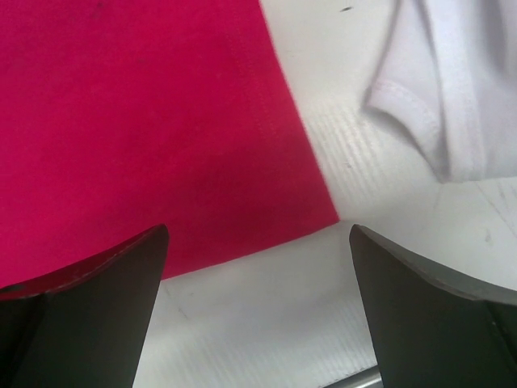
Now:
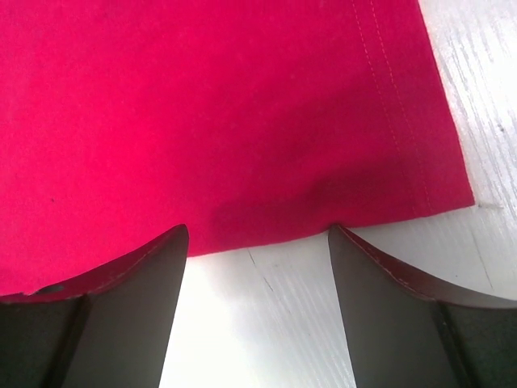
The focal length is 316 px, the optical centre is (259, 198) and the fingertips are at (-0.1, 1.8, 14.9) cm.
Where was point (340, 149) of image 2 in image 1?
[240, 187]
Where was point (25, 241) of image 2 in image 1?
out of view
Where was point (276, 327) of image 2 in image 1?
[194, 359]
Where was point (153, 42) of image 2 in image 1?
[64, 94]
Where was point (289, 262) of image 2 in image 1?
[203, 289]
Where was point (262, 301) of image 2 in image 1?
[178, 332]
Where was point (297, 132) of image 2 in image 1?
[203, 174]
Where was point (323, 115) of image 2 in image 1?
[224, 160]
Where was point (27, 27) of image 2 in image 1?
out of view
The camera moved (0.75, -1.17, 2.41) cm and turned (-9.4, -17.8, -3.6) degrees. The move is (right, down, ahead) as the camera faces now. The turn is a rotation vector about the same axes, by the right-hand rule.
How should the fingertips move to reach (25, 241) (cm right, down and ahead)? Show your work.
In image 1: out of view, so can't triangulate
Estimated depth ~ 25.5 cm
Right of the camera ~ -19.1 cm
Down from the camera ~ 3.5 cm
From the fingertips = (right, down, depth) - fingertips = (-19.1, 3.5, 25.5) - (-0.1, 1.8, 14.9) = (-19.0, 1.7, 10.6) cm
Is that point where the fingertips would close? no
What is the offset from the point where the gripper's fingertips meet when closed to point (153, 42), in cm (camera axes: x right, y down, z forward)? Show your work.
In image 1: (64, 94)
Lens distortion: small
With the camera's turn undone = (64, 94) rotated by (9.4, 17.8, 3.6) degrees = (180, 42)
Shift in x = 180 - 153 = 27 px
Pixels from centre = 180 - 259 = -79 px
Depth = (focal length * move right - pixels from centre * move ahead) / shift = (316 * 0.75 - (-79) * 2.41) / 27 = (237 - (-190.39)) / 27 = 427.39 / 27 = 15.8 cm
Right of the camera = (x - centre x) * depth / focal length = (153 - 259) * 15.8 / 316 = -5.3 cm
Down from the camera = (y - centre y) * depth / focal length = (42 - 198) * 15.8 / 316 = -7.8 cm
From the fingertips = (right, down, depth) - fingertips = (-5.3, -7.8, 15.8) - (-0.1, 1.8, 14.9) = (-5.2, -9.6, 0.9) cm
Is that point where the fingertips would close? no
